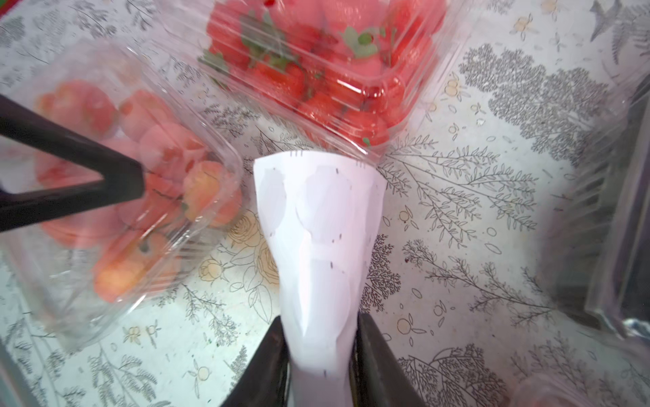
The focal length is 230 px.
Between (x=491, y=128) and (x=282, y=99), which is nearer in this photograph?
(x=282, y=99)

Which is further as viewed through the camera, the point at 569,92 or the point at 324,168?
the point at 569,92

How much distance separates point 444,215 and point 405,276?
0.05 m

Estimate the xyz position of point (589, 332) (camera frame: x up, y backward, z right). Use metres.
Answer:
(-0.079, -0.145, 0.172)

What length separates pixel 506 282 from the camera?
158 mm

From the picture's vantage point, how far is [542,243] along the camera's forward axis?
0.16 metres

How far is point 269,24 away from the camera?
6.42 inches

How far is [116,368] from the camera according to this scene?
16.8 cm

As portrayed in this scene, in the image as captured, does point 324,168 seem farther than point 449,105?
No

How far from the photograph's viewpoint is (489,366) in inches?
5.73

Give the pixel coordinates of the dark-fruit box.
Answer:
(615,211)

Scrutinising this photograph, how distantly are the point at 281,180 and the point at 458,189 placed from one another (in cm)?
16.0

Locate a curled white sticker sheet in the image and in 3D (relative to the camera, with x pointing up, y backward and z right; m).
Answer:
(316, 218), at (-0.006, -0.072, -0.001)

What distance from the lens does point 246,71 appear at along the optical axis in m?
0.17

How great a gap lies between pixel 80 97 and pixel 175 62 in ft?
0.36

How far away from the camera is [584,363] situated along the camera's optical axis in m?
0.14

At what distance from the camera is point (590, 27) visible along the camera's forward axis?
0.688 feet

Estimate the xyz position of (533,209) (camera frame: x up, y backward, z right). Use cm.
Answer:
(-0.7, -17.0, 15.9)

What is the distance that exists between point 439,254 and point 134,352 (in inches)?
9.30
